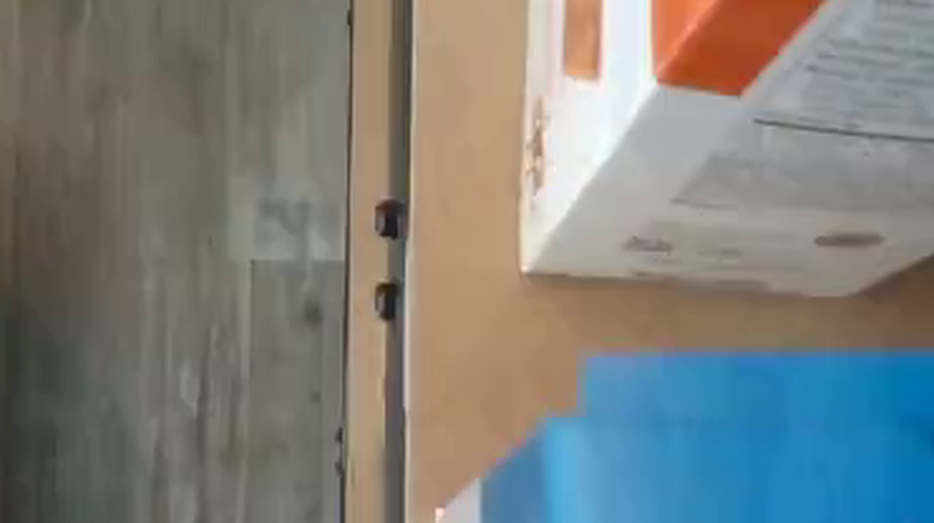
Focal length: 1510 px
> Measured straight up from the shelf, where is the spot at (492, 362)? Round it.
It's 0 cm up.
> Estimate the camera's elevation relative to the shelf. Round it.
The camera is at 31 cm.
